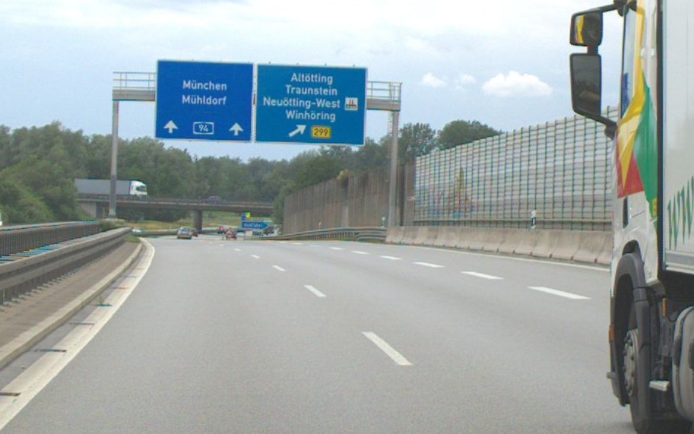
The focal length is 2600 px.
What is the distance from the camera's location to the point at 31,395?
20.8 m

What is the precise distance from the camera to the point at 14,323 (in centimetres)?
2980

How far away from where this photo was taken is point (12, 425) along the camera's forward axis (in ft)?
59.3

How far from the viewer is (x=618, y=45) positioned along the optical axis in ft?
53.5
